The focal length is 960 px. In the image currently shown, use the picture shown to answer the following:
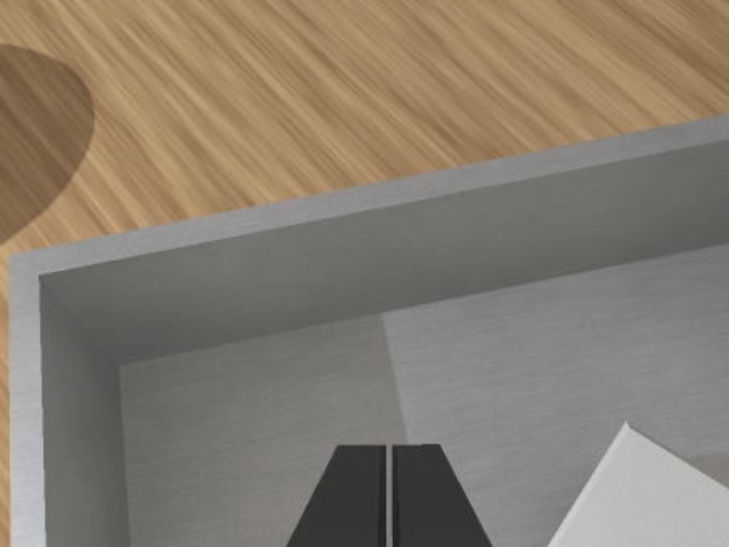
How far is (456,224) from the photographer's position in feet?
0.598

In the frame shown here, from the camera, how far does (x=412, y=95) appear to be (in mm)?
241

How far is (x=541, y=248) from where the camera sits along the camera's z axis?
0.198 meters

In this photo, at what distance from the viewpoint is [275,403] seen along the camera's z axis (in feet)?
0.671

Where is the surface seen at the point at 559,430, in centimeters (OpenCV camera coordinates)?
(4.0, 3.2, 19.6)

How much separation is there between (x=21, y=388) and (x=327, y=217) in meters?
0.059

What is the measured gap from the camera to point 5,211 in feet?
0.774

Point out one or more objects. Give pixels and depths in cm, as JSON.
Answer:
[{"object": "tray", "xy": [490, 343], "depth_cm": 20.6}]

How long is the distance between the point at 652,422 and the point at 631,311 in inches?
0.99

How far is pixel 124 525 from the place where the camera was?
19.3 cm

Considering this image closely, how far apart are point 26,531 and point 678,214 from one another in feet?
0.445

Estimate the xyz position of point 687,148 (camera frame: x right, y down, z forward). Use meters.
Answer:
(0.059, -0.023, 0.172)

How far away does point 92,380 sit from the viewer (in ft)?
0.625

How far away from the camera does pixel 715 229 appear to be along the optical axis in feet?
0.670

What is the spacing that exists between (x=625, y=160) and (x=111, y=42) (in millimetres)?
148
